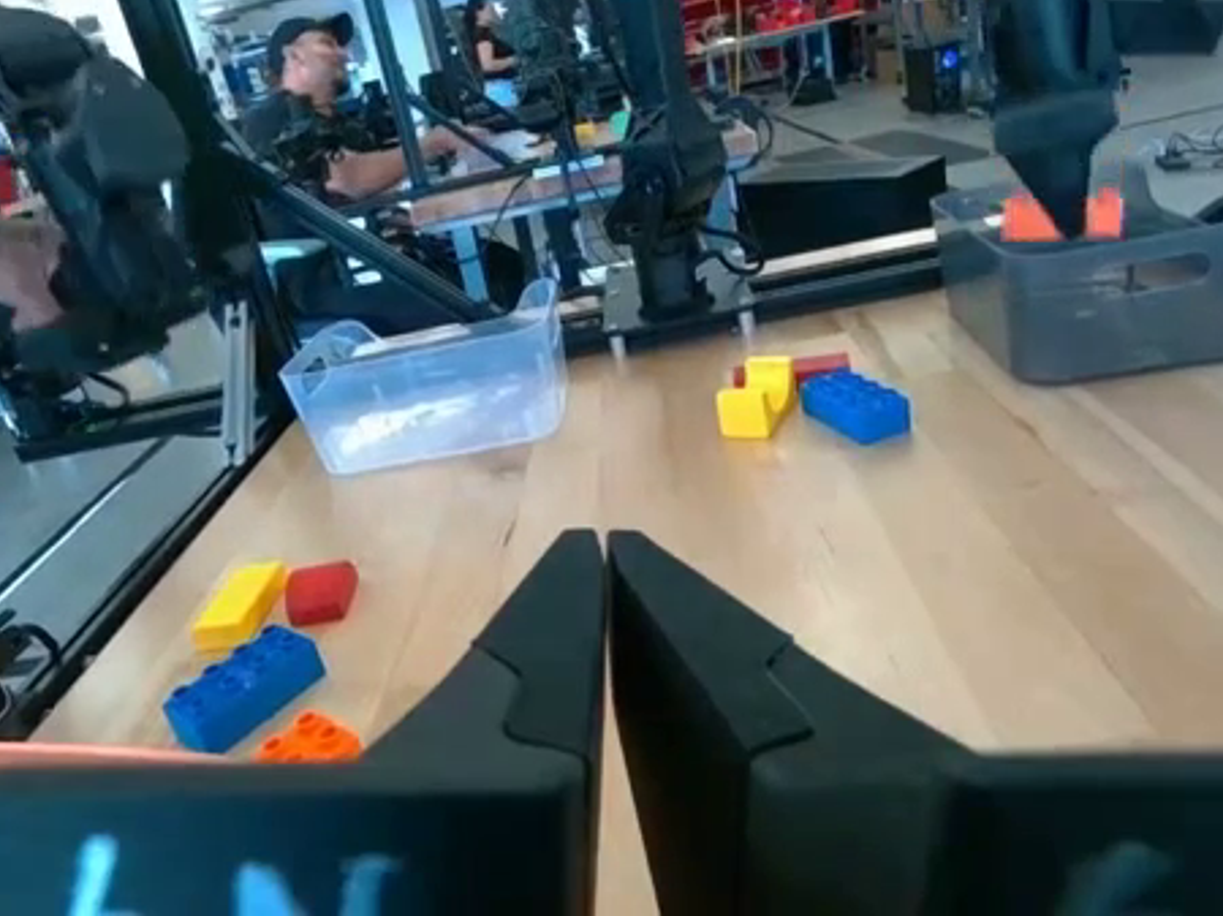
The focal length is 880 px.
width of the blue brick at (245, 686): 0.032 m
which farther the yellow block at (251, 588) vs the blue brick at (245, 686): the yellow block
